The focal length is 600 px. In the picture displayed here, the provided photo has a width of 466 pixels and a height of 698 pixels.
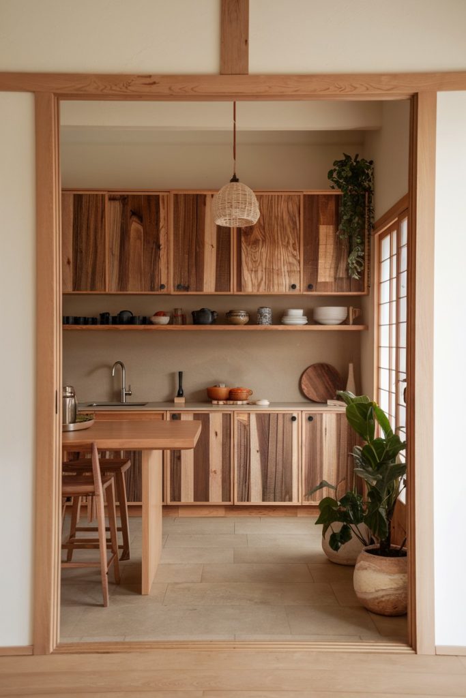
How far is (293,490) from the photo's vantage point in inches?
189

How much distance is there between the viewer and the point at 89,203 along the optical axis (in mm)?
4953

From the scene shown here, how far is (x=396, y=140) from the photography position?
4152 mm

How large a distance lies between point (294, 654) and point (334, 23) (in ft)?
9.12

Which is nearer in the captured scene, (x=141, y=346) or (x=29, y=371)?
(x=29, y=371)

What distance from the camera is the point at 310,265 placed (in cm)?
495

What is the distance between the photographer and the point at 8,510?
8.59 ft

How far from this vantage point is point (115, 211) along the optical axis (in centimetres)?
495

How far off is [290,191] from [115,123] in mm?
1492

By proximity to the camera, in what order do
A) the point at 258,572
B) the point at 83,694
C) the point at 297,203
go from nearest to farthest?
1. the point at 83,694
2. the point at 258,572
3. the point at 297,203

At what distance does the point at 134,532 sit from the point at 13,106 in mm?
3077

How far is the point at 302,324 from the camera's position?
5074 millimetres

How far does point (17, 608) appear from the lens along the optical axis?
2.59 metres

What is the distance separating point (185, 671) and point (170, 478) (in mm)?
2358

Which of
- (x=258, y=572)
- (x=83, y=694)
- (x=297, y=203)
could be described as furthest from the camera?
(x=297, y=203)

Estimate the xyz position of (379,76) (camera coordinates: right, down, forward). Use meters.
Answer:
(0.65, -1.20, 2.62)

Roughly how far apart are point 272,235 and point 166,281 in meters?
0.96

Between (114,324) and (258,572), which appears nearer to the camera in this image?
(258,572)

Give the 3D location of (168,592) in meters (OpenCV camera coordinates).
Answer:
(-0.36, 1.37, 3.37)

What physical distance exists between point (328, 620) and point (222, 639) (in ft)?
1.87

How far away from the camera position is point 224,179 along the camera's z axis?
17.4 ft

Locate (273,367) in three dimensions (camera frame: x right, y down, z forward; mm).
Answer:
(367, 162, 5352)
